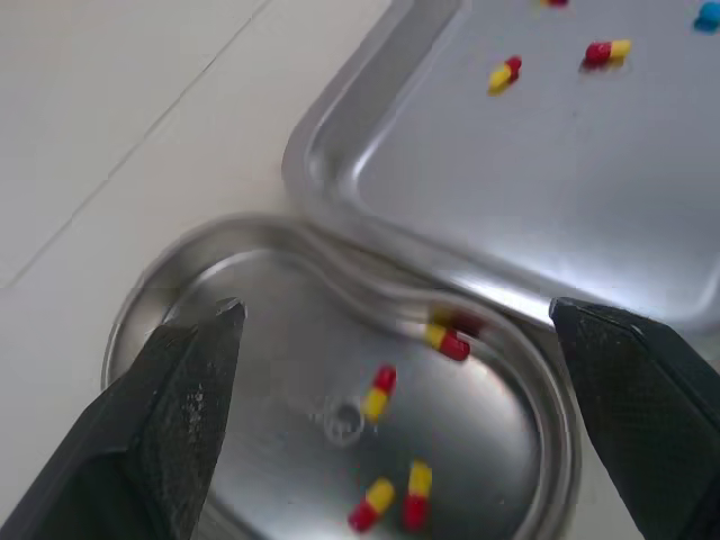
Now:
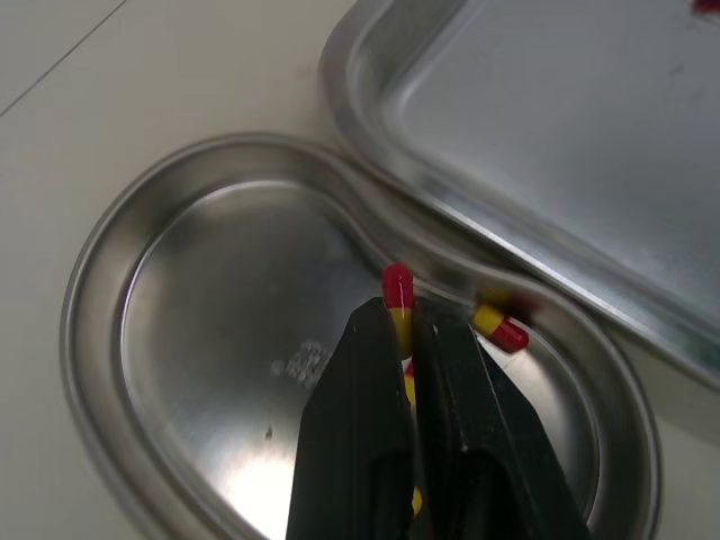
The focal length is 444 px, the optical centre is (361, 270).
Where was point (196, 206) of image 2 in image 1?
[201, 279]
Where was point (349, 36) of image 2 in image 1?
[303, 139]
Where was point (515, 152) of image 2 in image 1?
[447, 202]
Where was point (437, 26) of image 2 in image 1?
[374, 118]
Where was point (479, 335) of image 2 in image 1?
[433, 350]
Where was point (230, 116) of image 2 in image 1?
[223, 212]
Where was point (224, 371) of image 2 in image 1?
[233, 412]
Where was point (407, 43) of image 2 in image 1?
[352, 135]
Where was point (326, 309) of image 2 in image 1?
[310, 350]
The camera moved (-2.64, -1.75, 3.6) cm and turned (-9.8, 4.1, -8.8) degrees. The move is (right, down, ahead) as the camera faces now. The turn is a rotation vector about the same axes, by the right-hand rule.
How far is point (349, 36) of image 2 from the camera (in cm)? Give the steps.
Match in image 1: (303, 139)
Lens distortion: small
With the camera's turn undone = (303, 139) rotated by (9.8, -4.1, 8.8) degrees = (294, 39)
Disparity in x = 294 - 349 = -55 px
Pixels from centre = 294 - 361 = -67 px
Depth = (focal length * move right - pixels from centre * move ahead) / disparity = (444 * (-2.64) - (-67) * 3.6) / (-55) = (-1172.16 - (-241.2)) / (-55) = -930.96 / (-55) = 16.9 cm
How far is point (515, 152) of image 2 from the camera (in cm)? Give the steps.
Match in image 1: (447, 202)
Lens distortion: small
With the camera's turn undone = (447, 202) rotated by (9.8, -4.1, 8.8) degrees = (433, 135)
Disparity in x = 433 - 515 = -82 px
Pixels from centre = 433 - 361 = 72 px
Depth = (focal length * move right - pixels from centre * move ahead) / disparity = (444 * (-2.64) - 72 * 3.6) / (-82) = (-1172.16 - 259.2) / (-82) = -1431.36 / (-82) = 17.5 cm
